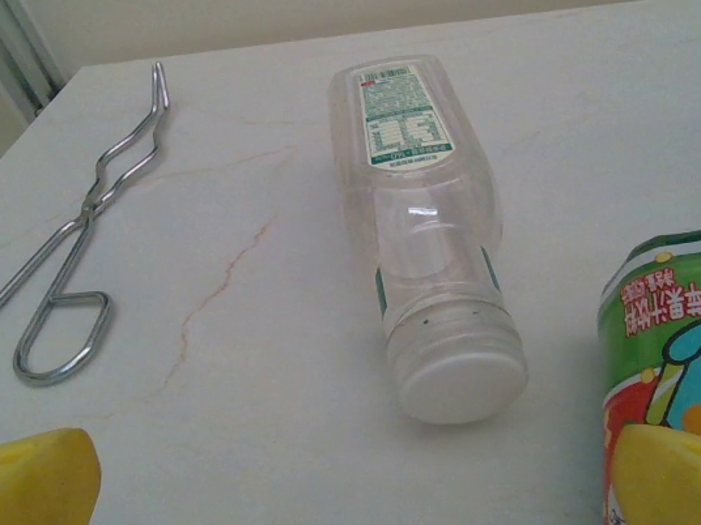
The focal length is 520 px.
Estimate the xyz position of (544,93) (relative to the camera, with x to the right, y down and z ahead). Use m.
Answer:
(0.116, -0.101, 0.308)

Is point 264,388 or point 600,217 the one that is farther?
point 600,217

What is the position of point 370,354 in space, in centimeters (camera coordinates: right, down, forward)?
(0.8, 3.6, 19.9)

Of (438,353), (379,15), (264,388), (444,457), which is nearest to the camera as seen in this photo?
(438,353)

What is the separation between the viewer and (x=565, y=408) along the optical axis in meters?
0.17

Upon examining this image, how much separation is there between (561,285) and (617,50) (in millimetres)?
209

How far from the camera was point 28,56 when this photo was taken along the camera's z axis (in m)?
0.43

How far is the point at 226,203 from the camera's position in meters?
0.28

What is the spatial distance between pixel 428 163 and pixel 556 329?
0.260ft

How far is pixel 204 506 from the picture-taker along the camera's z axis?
16.7 centimetres

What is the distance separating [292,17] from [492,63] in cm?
17.3

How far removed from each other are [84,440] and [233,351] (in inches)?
4.67

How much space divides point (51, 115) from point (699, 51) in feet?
1.46

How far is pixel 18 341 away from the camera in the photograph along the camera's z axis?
0.738 ft

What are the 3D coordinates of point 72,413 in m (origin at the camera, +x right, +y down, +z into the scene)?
(-0.109, 0.059, 0.198)

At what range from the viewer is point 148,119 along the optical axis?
34.5 centimetres

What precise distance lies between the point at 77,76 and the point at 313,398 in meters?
0.38

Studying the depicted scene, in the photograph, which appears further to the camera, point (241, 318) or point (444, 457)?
point (241, 318)

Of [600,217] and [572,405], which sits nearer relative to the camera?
[572,405]

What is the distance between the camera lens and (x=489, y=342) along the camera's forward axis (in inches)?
5.80

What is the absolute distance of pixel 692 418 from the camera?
0.11 metres

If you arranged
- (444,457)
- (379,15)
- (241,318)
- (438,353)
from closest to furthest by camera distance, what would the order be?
1. (438,353)
2. (444,457)
3. (241,318)
4. (379,15)

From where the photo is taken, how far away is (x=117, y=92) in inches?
15.55
